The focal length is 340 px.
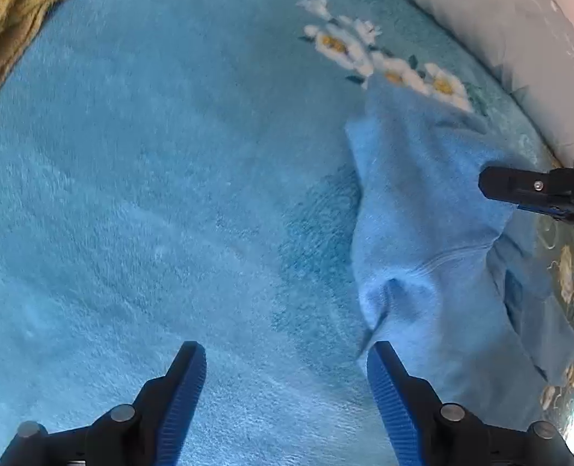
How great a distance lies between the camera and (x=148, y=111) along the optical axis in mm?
193

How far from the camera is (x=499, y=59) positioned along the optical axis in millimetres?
335

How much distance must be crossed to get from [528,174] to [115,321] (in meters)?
0.235

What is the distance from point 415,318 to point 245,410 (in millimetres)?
126

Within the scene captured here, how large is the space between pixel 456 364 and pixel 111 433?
0.852 ft

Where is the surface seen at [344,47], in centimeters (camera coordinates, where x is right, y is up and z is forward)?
(5.2, 16.9, 26.9)

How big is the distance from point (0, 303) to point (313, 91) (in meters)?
0.260

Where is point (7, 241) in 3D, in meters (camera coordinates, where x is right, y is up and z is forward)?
(-0.164, 0.000, 0.146)

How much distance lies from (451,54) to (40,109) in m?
0.424

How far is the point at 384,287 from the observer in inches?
8.06

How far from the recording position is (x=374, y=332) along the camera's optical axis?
0.217 metres

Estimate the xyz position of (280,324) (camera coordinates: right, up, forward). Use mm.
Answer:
(-4, -56, 200)

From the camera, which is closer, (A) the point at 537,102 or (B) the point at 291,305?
(B) the point at 291,305

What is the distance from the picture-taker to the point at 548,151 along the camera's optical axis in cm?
40.0

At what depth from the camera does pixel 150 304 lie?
17.4cm

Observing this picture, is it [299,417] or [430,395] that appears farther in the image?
[299,417]

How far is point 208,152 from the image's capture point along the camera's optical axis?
0.204 meters

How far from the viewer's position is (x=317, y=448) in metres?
0.190

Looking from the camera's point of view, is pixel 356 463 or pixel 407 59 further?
pixel 407 59

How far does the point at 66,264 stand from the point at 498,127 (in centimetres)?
45.4

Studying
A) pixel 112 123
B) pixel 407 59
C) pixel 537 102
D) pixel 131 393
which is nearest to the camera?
pixel 131 393

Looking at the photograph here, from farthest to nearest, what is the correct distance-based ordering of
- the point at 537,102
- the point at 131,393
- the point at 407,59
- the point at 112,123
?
the point at 537,102
the point at 407,59
the point at 112,123
the point at 131,393

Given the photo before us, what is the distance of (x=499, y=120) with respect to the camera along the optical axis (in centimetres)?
34.8
